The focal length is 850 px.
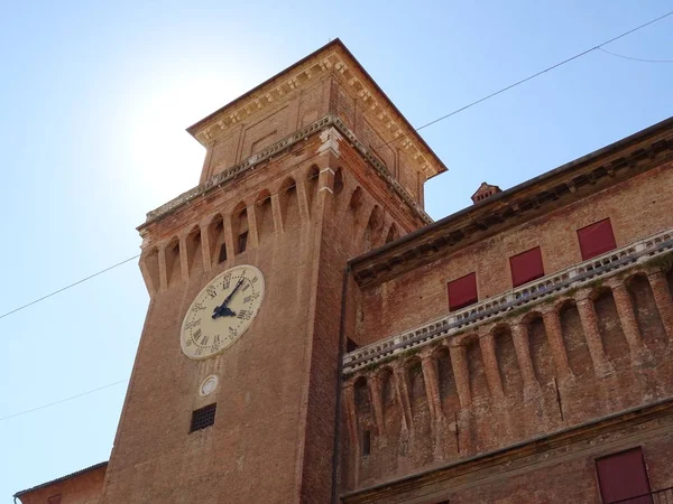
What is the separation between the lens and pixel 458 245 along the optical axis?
23172 millimetres

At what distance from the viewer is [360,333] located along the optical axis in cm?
2392

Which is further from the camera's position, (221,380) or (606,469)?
(221,380)

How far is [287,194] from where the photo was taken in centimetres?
2589

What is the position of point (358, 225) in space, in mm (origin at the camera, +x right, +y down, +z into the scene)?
(672, -809, 26109)

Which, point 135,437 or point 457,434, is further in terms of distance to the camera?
point 135,437

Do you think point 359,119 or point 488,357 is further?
point 359,119

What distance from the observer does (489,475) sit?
59.3 feet

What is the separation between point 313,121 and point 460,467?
47.2 feet

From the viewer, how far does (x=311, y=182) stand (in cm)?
2553

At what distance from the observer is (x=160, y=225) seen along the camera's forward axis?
2862cm

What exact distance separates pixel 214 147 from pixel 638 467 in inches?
829

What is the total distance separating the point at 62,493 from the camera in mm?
30828

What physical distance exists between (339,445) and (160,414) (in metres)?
5.54

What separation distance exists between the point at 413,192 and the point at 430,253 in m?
9.51

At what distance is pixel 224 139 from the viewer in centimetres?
3238

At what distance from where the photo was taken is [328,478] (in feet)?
65.3

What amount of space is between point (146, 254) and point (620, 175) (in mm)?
15212

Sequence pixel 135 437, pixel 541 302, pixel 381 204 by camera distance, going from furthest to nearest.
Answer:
1. pixel 381 204
2. pixel 135 437
3. pixel 541 302

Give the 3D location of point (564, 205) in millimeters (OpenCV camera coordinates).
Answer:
(5802, -1183, 21609)

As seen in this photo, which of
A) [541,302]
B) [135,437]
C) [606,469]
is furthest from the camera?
[135,437]

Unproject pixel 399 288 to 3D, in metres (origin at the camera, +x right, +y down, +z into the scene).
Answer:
(1.78, 1.02, 23.86)

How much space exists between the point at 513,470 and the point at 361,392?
16.8 feet
